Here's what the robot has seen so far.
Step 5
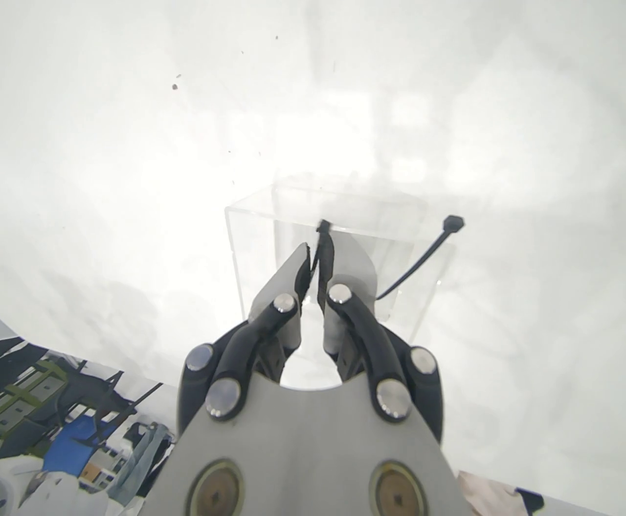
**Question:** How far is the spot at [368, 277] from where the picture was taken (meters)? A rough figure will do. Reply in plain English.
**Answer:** It's about 0.10 m away.

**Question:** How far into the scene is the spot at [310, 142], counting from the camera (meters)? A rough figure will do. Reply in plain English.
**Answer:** It's about 0.11 m away.

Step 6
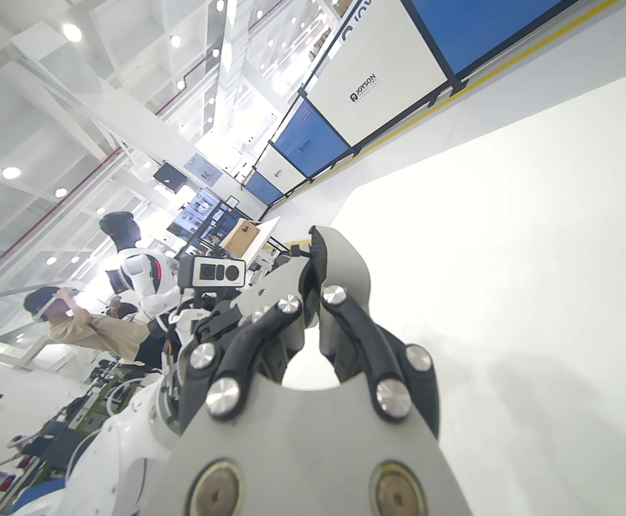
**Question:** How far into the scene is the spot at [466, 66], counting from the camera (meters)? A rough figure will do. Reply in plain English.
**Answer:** I'd say 1.80 m.

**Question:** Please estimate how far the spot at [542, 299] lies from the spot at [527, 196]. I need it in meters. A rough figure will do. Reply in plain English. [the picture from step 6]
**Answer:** I'd say 0.14 m.

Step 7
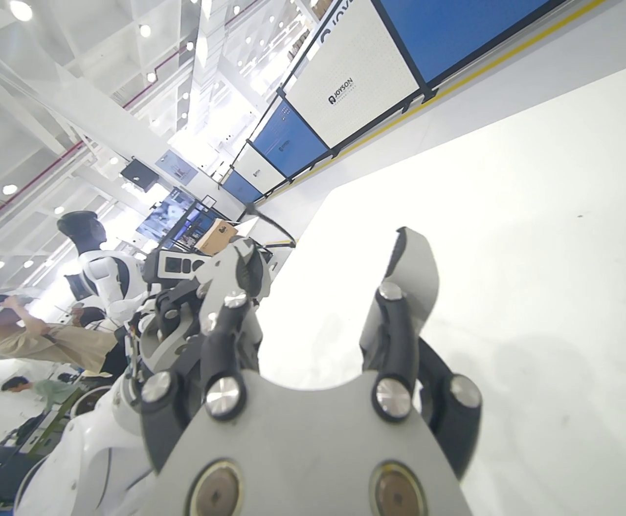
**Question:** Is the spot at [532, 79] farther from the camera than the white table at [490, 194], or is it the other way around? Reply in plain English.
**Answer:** It's the spot at [532, 79].

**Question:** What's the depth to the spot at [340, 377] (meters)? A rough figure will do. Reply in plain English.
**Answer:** Close to 0.30 m.

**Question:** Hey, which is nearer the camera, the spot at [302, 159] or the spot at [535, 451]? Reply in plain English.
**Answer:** The spot at [535, 451] is closer.

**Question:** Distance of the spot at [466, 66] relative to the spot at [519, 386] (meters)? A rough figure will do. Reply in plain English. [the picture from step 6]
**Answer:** It comes to 2.46 m.

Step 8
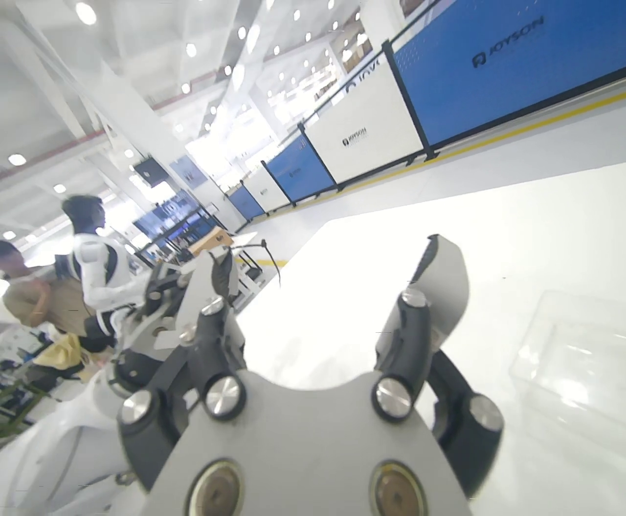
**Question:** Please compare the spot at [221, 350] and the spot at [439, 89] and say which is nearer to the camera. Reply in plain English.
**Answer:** The spot at [221, 350], I think.

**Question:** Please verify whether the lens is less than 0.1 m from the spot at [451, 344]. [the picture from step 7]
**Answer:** No

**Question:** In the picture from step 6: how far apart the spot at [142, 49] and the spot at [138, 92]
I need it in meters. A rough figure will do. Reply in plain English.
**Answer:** They're about 0.70 m apart.

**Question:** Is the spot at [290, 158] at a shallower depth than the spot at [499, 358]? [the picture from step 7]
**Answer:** No

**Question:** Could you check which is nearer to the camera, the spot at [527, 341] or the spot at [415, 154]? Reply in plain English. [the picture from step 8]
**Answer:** The closer one is the spot at [527, 341].

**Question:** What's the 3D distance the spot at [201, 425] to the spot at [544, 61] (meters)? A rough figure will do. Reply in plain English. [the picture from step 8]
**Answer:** I'd say 2.40 m.

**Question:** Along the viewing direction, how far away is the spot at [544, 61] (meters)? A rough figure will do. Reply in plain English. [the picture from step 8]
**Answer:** Its depth is about 1.46 m.

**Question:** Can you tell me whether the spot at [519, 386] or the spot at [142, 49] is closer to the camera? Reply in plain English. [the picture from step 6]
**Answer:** The spot at [519, 386] is nearer the lens.

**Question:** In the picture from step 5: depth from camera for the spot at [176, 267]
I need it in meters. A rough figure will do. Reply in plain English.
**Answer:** About 0.18 m.

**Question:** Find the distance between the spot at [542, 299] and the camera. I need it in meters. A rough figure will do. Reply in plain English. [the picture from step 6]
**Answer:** 0.20 m or so.

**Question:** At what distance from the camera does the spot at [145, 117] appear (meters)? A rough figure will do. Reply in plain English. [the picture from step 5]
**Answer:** Its depth is about 0.12 m.

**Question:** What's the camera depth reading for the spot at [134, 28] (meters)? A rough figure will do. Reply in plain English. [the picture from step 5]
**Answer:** Around 0.09 m.

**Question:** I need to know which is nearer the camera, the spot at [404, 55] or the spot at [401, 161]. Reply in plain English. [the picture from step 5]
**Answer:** The spot at [404, 55] is in front.

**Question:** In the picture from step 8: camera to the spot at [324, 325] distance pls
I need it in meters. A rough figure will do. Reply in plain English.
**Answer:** Depth: 0.40 m.

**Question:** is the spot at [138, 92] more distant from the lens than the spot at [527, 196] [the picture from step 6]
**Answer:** Yes

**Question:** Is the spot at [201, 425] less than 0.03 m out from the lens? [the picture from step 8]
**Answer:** No

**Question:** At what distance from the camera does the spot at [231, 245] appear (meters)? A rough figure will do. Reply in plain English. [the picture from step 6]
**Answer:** Estimated at 1.80 m.

